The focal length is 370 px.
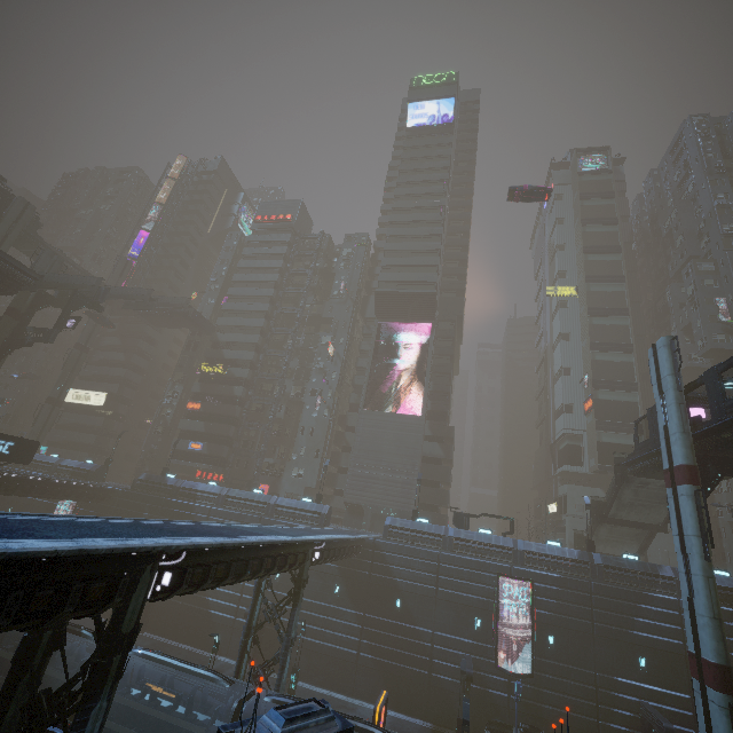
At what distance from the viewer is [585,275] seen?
5881 centimetres

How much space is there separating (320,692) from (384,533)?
42.8ft

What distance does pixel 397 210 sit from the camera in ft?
203

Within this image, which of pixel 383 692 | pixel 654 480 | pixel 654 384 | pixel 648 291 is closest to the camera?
pixel 383 692

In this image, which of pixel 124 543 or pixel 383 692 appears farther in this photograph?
pixel 383 692

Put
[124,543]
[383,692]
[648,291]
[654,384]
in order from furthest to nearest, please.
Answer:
[648,291] > [654,384] > [383,692] > [124,543]

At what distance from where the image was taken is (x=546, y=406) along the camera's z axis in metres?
64.5

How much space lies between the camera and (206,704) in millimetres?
18578

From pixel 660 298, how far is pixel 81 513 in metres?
90.9

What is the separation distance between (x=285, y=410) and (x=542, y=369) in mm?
51035

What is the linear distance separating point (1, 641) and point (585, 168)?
305 ft

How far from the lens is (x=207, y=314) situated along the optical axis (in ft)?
215

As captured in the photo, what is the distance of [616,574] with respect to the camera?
98.3 ft

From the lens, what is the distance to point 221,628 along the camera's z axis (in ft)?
112

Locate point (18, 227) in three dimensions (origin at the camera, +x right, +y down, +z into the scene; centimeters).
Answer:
(-4653, -1863, 4906)

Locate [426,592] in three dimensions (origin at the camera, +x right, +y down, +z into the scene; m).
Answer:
(5.20, 19.56, 31.69)

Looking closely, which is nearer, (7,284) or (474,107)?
(7,284)

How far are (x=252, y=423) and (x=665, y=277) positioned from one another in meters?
77.0

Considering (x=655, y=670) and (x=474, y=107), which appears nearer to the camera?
(x=655, y=670)

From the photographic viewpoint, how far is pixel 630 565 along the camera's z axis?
3002 cm

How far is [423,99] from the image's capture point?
67.6 meters

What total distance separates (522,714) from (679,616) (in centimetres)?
1387

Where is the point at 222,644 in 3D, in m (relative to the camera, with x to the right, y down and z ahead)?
(-13.20, 25.51, 33.66)
